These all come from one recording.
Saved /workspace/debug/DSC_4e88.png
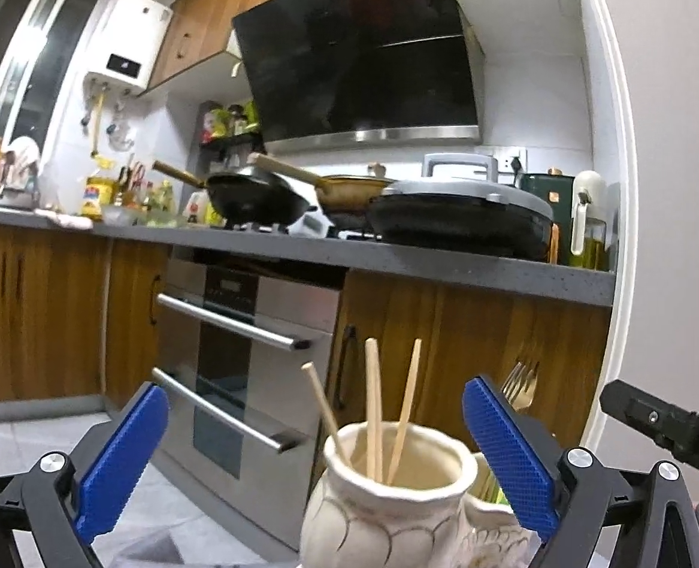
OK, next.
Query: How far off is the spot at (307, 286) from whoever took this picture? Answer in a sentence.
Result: I'd estimate 675 millimeters.
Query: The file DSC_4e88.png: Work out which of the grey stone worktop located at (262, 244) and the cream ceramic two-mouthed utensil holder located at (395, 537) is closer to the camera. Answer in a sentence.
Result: The closer one is the cream ceramic two-mouthed utensil holder.
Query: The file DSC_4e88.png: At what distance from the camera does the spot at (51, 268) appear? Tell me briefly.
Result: Approximately 990 millimeters.
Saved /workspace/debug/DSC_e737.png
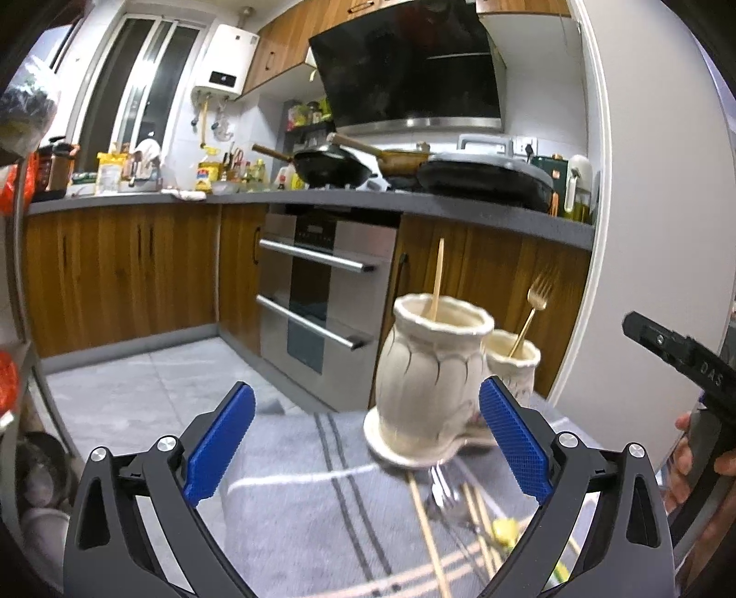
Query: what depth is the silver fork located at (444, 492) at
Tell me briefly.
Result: Depth: 207 millimeters.
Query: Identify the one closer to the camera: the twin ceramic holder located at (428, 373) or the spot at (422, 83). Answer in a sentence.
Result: The nearer one is the twin ceramic holder located at (428, 373).
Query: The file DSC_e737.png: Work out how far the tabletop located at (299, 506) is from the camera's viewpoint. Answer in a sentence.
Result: It's roughly 180 millimeters from the lens.
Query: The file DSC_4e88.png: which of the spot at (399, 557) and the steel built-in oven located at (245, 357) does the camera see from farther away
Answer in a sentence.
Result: The steel built-in oven located at (245, 357) is more distant.
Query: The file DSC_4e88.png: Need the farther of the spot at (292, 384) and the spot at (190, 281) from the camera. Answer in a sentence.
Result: My answer is the spot at (190, 281).
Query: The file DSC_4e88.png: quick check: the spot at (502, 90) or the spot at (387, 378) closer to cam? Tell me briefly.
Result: The spot at (387, 378), I think.
